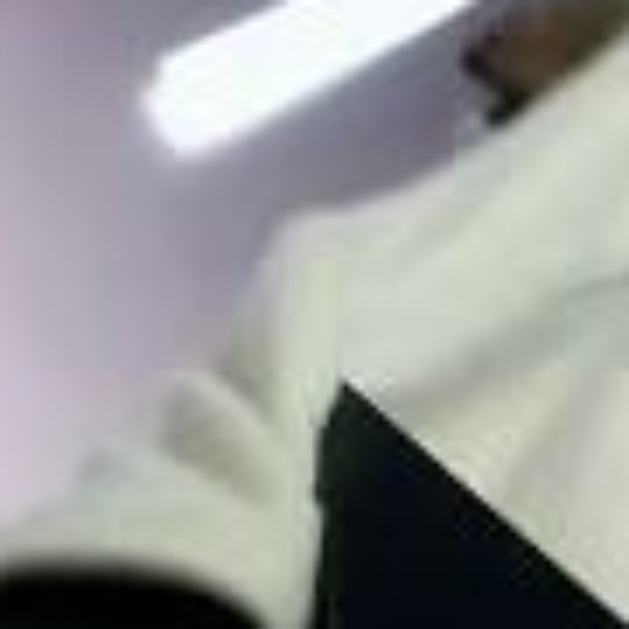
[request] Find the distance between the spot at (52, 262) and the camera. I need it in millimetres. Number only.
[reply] 753
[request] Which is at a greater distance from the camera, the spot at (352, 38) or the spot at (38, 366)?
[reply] spot at (352, 38)
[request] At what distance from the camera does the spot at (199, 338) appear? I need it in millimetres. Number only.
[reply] 787
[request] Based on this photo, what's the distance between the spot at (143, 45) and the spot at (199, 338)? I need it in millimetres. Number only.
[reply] 156
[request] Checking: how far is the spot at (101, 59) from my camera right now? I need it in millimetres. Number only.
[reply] 813
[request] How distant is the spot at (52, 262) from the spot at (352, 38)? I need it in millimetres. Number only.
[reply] 260
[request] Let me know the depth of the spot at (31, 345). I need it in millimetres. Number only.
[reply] 730
